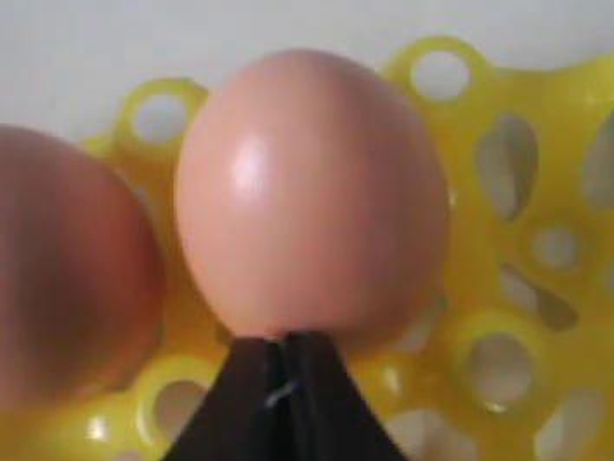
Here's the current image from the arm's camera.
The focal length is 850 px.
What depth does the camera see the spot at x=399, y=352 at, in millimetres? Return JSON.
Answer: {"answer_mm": 153}
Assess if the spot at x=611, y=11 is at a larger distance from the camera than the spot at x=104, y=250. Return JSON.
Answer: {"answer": true}
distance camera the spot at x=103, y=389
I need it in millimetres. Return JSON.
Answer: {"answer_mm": 143}
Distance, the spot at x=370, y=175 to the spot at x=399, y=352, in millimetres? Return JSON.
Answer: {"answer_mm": 45}
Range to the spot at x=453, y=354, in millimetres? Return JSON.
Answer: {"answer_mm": 152}
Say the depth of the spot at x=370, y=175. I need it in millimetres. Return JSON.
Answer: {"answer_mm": 119}
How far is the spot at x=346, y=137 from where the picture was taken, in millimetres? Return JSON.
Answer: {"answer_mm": 120}
